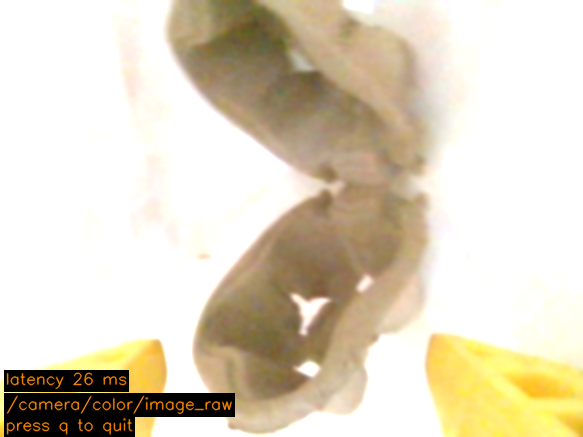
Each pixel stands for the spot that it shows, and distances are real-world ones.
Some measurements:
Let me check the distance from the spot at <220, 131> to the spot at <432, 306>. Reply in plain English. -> Close to 20.4 centimeters.
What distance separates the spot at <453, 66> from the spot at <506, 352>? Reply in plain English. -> I'd say 18.2 centimeters.
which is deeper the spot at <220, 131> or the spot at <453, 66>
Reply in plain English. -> The spot at <220, 131>, I'd say.
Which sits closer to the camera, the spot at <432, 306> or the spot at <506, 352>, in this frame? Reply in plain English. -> The spot at <506, 352> is in front.
